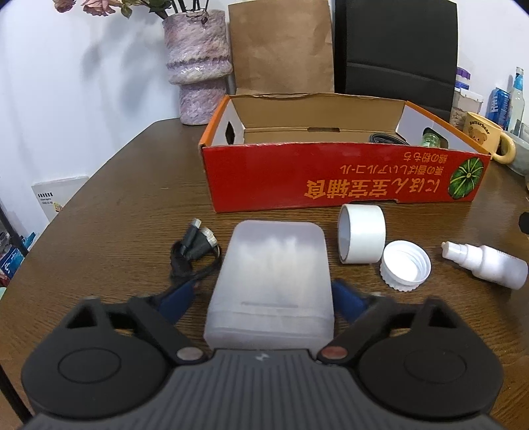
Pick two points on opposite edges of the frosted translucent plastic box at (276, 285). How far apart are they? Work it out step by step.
True span ≈ 6.1 cm
Endpoints: (215, 283), (331, 288)
Span in pixels = √((331 − 215)² + (288 − 283)²) = 116 px
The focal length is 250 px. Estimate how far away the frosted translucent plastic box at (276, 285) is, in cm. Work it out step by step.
Depth = focal length × true span / span in pixels = 250 × 6.1 / 116 = 13.1 cm
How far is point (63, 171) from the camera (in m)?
0.682
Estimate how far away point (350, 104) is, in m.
0.375
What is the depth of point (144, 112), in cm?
55.9
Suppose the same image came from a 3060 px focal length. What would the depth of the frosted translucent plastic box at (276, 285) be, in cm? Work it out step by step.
Depth = focal length × true span / span in pixels = 3060 × 6.1 / 116 = 160.9 cm
